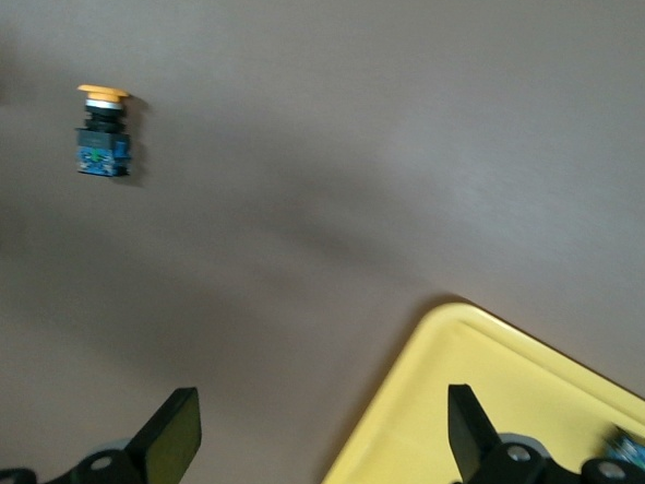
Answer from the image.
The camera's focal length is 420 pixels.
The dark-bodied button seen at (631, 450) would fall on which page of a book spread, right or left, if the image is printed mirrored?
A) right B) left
B
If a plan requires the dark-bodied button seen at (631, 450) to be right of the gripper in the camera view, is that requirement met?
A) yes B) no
A
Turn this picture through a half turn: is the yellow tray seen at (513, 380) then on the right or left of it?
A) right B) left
B
